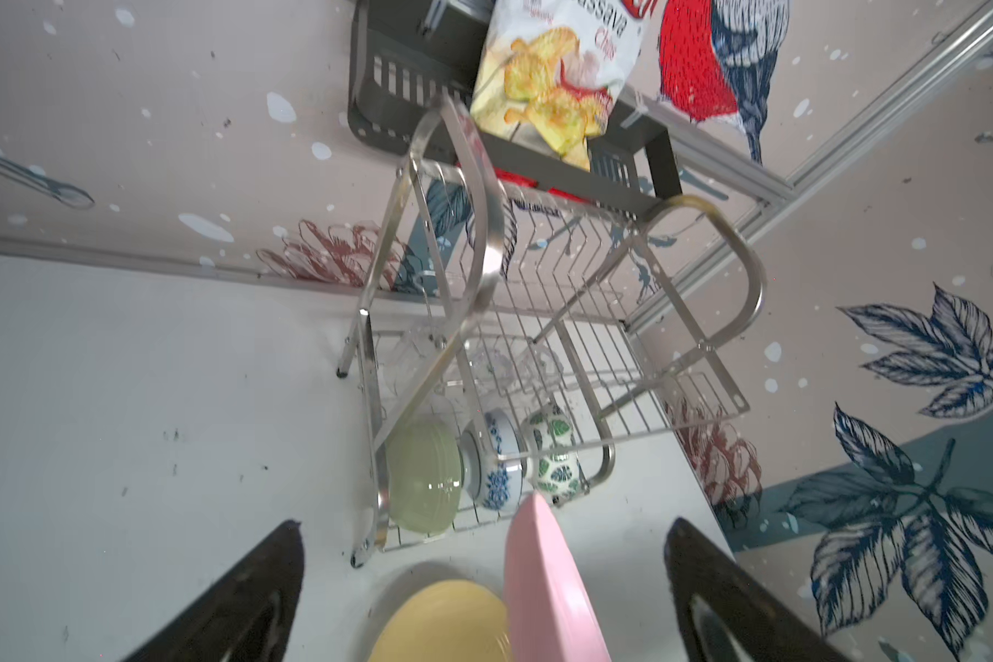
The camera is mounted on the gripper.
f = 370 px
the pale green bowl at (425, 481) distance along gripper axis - 0.20m
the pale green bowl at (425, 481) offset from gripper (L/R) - 0.05m left
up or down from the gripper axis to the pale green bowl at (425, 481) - down
